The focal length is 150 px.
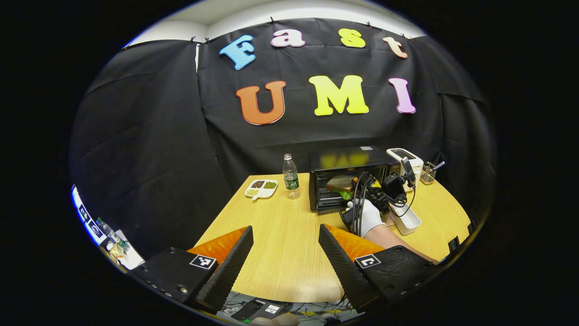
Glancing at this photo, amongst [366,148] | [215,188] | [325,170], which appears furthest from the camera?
[215,188]

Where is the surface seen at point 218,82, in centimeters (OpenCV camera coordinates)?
(-44.2, -60.3, 68.9)

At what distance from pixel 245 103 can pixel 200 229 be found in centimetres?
97.8

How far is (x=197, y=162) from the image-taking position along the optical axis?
75.8cm

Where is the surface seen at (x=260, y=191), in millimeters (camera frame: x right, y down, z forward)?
(-130, 133, 663)

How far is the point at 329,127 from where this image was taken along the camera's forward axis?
788 mm

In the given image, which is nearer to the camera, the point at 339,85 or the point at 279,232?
the point at 279,232

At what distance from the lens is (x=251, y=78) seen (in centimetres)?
69.8

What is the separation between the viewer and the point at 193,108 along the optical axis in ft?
2.202

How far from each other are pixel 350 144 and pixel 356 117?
18.6 cm

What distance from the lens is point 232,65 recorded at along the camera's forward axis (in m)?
0.645

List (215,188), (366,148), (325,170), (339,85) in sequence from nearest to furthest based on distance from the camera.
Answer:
1. (325,170)
2. (366,148)
3. (339,85)
4. (215,188)

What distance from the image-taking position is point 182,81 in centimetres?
54.1

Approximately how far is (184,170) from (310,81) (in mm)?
939

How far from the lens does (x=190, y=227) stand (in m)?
0.696

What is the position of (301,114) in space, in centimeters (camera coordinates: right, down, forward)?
(7.8, -33.7, 78.1)

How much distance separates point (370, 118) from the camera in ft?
2.380

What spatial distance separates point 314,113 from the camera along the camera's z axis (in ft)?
2.538

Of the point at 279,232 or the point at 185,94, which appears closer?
the point at 279,232

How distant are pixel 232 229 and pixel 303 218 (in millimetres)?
270

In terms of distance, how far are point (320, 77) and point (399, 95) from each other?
53.6 centimetres

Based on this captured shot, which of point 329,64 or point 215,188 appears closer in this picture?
point 329,64

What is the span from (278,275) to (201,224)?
2.478 ft
